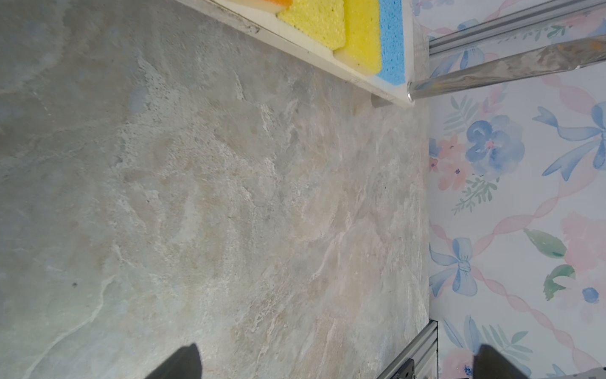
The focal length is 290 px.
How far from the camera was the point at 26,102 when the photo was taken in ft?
0.582

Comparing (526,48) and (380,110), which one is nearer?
(380,110)

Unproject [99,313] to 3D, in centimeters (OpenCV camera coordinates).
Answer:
(-12.8, 7.4, 19.6)

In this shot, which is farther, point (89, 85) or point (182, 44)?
point (182, 44)

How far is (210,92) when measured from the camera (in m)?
0.259

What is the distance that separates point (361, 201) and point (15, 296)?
374mm

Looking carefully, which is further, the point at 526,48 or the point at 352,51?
the point at 526,48

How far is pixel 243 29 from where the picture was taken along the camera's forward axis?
0.718 ft

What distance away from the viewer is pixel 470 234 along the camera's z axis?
2.330 ft

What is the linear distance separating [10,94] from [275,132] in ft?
0.623

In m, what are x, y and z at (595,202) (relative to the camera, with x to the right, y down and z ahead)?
(0.635, 0.026, 0.545)

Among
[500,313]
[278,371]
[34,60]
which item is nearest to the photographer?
[34,60]

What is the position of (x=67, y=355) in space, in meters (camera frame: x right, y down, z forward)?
(-0.138, 0.092, 0.184)

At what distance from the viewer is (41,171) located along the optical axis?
0.591 feet

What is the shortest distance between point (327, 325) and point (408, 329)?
0.311 metres

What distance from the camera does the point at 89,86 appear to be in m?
0.198

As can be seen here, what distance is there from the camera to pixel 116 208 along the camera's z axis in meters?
0.205

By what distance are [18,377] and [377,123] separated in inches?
19.02

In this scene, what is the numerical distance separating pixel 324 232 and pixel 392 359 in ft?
1.093

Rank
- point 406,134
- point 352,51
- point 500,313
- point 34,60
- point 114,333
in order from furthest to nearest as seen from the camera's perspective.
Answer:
point 500,313
point 406,134
point 352,51
point 114,333
point 34,60

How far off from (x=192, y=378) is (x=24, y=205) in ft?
0.491

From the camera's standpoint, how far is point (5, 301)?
0.167 meters

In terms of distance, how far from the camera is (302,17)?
23.0 cm
